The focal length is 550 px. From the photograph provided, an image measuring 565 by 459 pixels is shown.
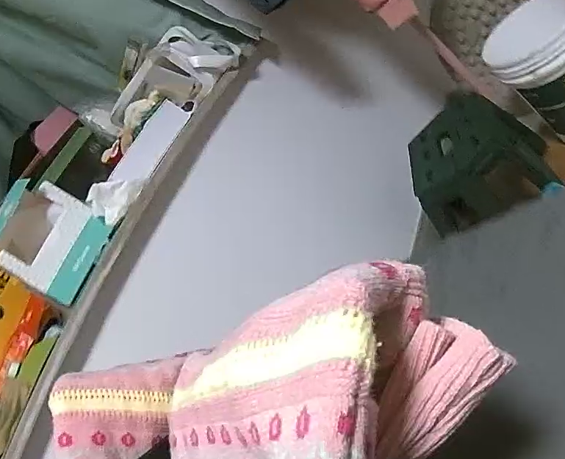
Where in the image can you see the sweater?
(284, 397)

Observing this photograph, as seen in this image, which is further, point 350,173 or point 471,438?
point 350,173

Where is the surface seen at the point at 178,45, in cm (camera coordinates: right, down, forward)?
(-20.7, -37.3, 103.9)

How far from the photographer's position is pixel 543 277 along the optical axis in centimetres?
25.0

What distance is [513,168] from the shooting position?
91.4 centimetres

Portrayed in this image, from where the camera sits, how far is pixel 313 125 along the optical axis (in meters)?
1.163

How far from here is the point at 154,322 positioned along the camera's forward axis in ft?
2.641

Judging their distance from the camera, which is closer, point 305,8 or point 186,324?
point 186,324

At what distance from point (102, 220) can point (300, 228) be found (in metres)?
0.365

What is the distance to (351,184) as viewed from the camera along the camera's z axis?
115.6cm

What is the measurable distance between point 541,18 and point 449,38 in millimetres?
343

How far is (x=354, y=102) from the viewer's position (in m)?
1.271

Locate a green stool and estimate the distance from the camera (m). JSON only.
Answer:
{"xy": [475, 162], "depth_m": 0.898}

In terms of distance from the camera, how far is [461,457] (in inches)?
8.74

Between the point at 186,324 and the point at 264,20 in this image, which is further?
the point at 264,20

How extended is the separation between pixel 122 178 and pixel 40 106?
0.599 meters

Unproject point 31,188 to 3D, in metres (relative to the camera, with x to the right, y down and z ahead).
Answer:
(-0.426, -0.088, 0.872)

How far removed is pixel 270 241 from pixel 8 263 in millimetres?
455

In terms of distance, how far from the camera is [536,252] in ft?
0.871

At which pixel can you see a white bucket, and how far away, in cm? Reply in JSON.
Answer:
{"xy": [563, 67], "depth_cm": 87.7}
